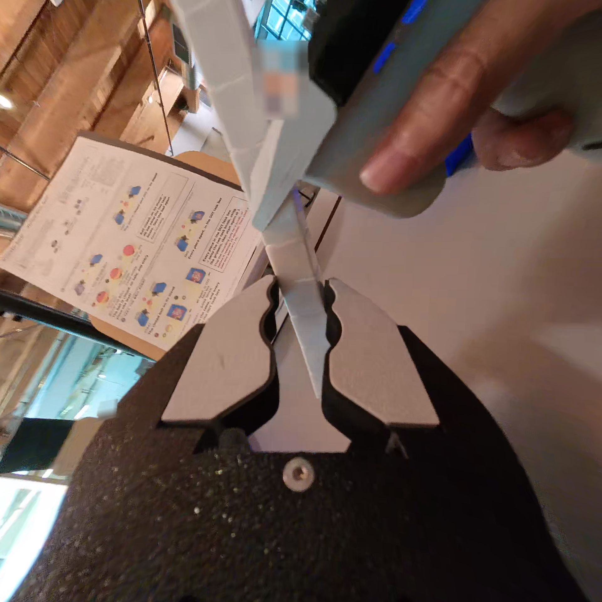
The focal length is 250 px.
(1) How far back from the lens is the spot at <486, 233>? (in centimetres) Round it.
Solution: 19 centimetres
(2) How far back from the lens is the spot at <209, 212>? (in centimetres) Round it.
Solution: 42 centimetres
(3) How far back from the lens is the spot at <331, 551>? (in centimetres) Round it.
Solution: 4 centimetres
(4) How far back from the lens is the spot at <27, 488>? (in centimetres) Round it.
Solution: 468 centimetres
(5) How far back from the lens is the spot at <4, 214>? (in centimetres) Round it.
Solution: 247 centimetres
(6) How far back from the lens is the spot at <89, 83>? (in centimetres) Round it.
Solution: 334 centimetres
